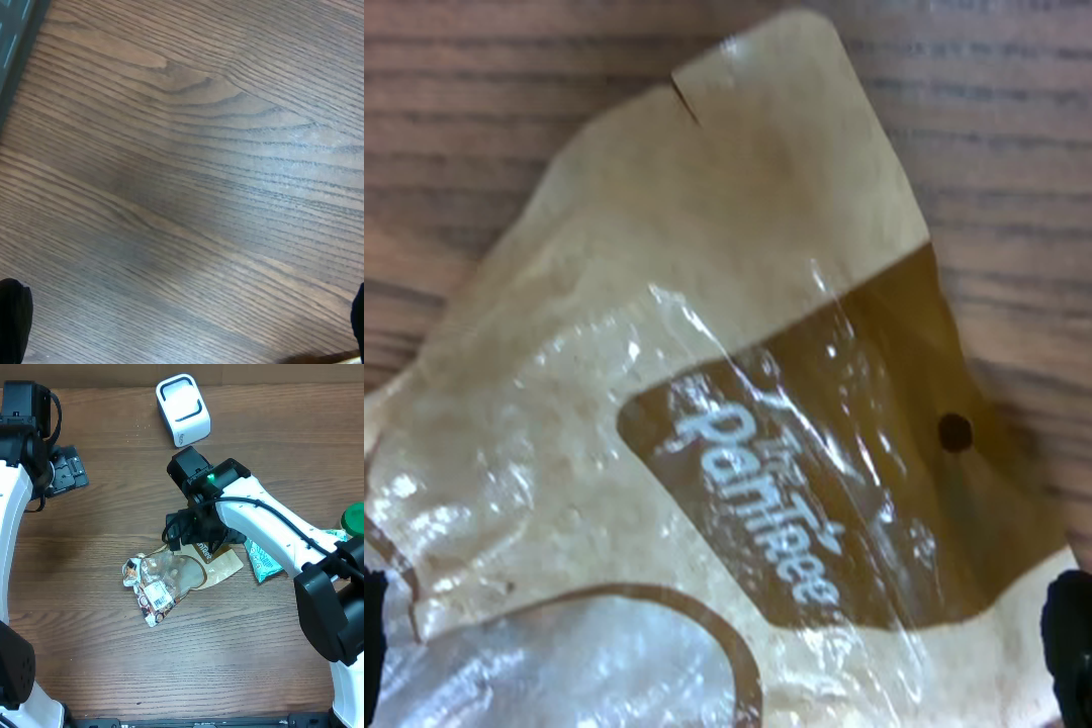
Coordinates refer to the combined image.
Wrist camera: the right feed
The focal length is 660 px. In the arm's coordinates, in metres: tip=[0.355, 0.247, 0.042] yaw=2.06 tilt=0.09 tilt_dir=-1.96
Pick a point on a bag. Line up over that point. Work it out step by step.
Bag: at (757, 465)
Going straight down, the gripper lands at: (740, 490)
Offset right in the picture: about 0.003 m
Offset up in the picture: about 0.005 m
Picture right, in the arm's axes = (cos(yaw), sin(yaw)) = (cos(2.06), sin(2.06)) = (-0.470, 0.883)
Picture up, in the arm's axes = (-sin(yaw), cos(yaw)) = (-0.883, -0.470)
Move = offset right * picture right + offset up * picture up = 0.003 * (-0.470, 0.883) + 0.005 * (-0.883, -0.470) = (-0.006, 0.000) m
Target = tip + move = (0.355, 0.247) + (-0.006, 0.000) = (0.349, 0.247) m
Length of the move = sqrt((-0.006)^2 + 0.000^2) = 0.006 m
Already lined up (within 0.02 m)? 0.006 < 0.02, so yes
